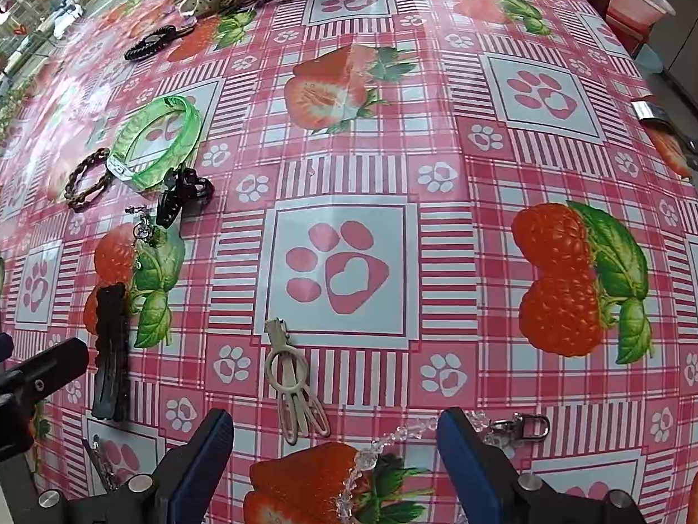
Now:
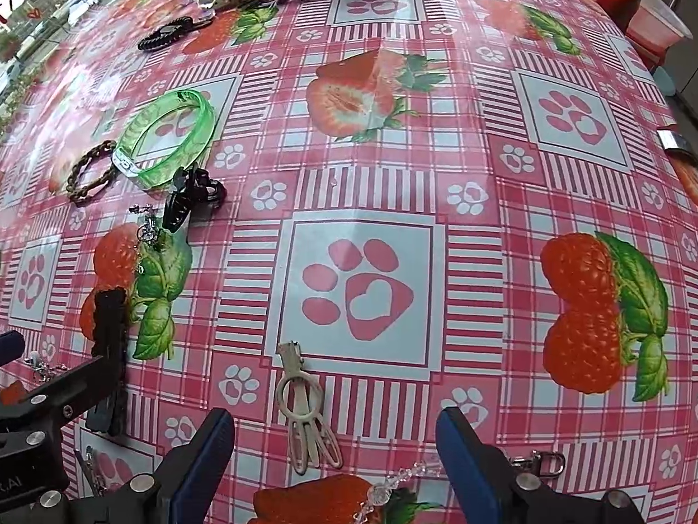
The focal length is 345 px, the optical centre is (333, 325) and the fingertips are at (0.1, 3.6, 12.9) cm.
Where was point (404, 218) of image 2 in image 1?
[378, 199]
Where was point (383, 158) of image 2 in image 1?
[356, 146]
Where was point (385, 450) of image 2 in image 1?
[369, 417]
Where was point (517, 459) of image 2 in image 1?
[498, 421]
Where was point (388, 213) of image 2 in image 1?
[363, 196]
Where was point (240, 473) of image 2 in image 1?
[237, 447]
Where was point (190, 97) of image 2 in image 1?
[177, 102]
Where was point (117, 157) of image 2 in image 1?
[111, 163]
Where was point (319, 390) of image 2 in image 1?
[305, 363]
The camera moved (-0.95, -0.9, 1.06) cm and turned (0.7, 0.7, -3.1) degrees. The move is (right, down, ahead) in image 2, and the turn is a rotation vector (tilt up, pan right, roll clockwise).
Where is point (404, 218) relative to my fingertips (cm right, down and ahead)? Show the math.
In image 1: (378, 199)
Lens distortion: small
Without the rotation = (378, 199) rotated by (-0.7, -0.7, 3.1) degrees = (380, 206)
Parallax in x = 380 − 404 = -24 px
Pixels from centre = 380 − 333 = 47 px
Depth = (focal length × move right − pixels from centre × move ahead) ÷ parallax = (345 × (-0.95) − 47 × 1.06) ÷ (-24) = (-327.75 − 49.82) ÷ (-24) = -377.57 ÷ (-24) = 15.7 cm
Right of the camera ≈ 3.4 cm
Down from the camera ≈ -5.2 cm
Offset = (right, down, depth) − fingertips = (3.4, -5.2, 15.7) − (0.1, 3.6, 12.9) = (3.3, -8.8, 2.8) cm
Would closing now pinch that exact spot? no
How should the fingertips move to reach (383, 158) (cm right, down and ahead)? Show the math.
In image 1: (356, 146)
Lens distortion: large, but it has little effect on this depth
Without the rotation = (356, 146) rotated by (-0.7, -0.7, 3.1) degrees = (361, 153)
Parallax in x = 361 − 383 = -22 px
Pixels from centre = 361 − 333 = 28 px
Depth = (focal length × move right − pixels from centre × move ahead) ÷ parallax = (345 × (-0.95) − 28 × 1.06) ÷ (-22) = (-327.75 − 29.68) ÷ (-22) = -357.43 ÷ (-22) = 16.2 cm
Right of the camera ≈ 2.6 cm
Down from the camera ≈ -8.6 cm
Offset = (right, down, depth) − fingertips = (2.6, -8.6, 16.2) − (0.1, 3.6, 12.9) = (2.5, -12.2, 3.3) cm
Would closing now pinch that exact spot? no
